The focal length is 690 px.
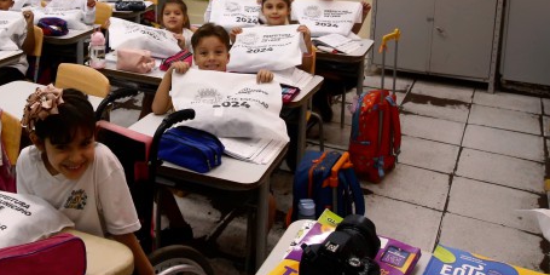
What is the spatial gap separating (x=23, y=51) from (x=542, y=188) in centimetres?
294

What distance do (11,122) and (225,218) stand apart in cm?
111

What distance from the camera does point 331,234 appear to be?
4.72 ft

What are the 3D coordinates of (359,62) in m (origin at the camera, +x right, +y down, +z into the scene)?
(0.47, -0.43, 4.10)

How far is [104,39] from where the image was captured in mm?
3853

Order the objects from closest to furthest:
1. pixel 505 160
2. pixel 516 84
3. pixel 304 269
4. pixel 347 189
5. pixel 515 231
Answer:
pixel 304 269 → pixel 347 189 → pixel 515 231 → pixel 505 160 → pixel 516 84

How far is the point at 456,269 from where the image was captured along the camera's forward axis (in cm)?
155

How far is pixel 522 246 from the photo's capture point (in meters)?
3.26

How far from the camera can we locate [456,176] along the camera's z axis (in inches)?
159

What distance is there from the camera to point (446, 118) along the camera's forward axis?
512 cm

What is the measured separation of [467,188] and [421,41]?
7.51 ft

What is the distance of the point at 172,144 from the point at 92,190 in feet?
1.83

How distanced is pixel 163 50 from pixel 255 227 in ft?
4.90

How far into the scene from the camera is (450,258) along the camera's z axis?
5.23 feet

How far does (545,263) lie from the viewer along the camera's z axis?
314 centimetres

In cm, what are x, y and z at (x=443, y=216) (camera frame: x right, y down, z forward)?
(79, 37, 353)

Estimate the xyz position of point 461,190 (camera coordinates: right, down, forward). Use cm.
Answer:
(95, 27, 385)

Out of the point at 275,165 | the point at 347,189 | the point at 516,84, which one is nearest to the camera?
the point at 275,165

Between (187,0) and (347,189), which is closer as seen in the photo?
(347,189)

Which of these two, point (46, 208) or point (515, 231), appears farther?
point (515, 231)

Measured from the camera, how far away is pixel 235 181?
2187 mm

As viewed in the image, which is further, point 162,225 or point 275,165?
point 162,225

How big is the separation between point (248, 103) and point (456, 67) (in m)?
3.71
